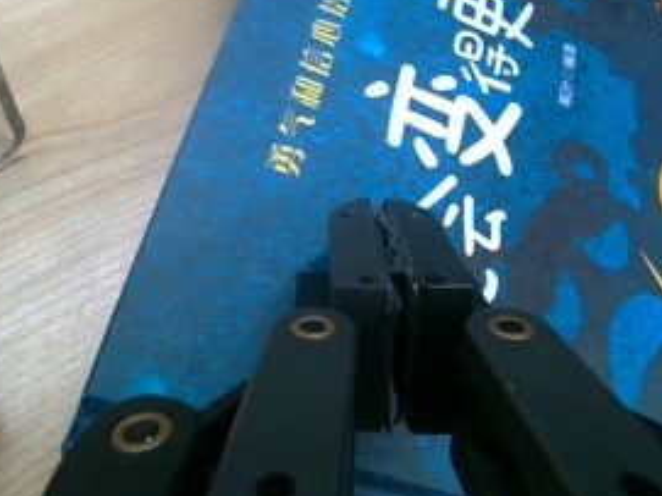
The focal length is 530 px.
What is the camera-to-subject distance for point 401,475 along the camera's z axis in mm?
103

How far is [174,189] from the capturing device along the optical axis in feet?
0.350

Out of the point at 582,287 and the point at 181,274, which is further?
the point at 582,287

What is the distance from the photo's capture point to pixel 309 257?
0.362 ft

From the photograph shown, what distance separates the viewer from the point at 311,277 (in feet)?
0.329

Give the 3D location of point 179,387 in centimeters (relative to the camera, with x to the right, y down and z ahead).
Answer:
(-2.8, 2.5, 9.6)

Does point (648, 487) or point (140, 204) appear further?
point (140, 204)

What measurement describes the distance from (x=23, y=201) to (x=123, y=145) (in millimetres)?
27

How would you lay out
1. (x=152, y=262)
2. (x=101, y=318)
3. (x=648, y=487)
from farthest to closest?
(x=101, y=318), (x=152, y=262), (x=648, y=487)

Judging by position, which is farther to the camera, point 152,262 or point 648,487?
point 152,262

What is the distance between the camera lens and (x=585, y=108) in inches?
5.78

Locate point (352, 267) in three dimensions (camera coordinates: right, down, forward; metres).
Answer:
(0.003, 0.003, 0.081)

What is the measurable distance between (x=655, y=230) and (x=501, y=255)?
5.0 centimetres

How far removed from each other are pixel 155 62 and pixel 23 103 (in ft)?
0.116

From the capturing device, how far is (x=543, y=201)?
133mm

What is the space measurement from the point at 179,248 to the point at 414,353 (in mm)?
51

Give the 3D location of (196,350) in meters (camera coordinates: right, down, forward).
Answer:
(-0.025, 0.019, 0.099)

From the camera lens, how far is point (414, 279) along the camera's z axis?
78mm

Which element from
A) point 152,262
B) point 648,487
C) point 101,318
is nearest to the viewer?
point 648,487

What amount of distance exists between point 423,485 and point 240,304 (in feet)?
0.165

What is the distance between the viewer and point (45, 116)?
13.2cm

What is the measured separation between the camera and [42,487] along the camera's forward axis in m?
0.110

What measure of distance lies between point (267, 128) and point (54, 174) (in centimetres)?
5.6
